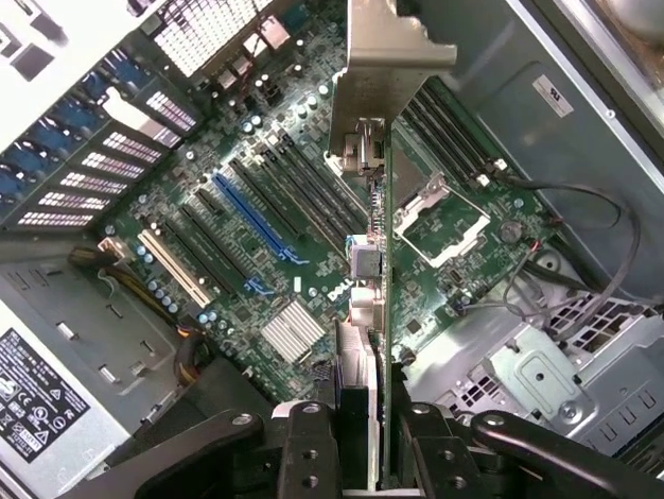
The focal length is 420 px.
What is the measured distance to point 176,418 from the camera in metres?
0.258

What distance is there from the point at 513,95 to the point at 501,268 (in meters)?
0.154

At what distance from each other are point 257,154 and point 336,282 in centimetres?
13.4

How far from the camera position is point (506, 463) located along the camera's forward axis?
95 mm

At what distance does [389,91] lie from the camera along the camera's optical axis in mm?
105

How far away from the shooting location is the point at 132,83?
0.866 ft

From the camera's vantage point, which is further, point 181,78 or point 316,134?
point 316,134

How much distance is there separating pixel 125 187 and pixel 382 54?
0.335 meters

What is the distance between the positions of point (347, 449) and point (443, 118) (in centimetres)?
32.5

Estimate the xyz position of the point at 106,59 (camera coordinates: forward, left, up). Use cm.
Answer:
(24.6, 13.3, 11.2)

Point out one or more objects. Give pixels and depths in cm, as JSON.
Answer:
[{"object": "motherboard", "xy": [241, 210], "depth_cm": 36.8}]

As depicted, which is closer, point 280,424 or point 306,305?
point 280,424

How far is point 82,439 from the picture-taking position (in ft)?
0.785

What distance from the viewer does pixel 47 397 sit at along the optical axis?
0.238m

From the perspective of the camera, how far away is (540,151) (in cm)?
32.7

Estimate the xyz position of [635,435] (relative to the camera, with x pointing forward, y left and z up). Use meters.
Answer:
(0.313, -0.233, -0.143)

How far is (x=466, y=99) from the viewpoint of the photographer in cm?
36.6

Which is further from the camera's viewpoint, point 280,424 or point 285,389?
point 285,389
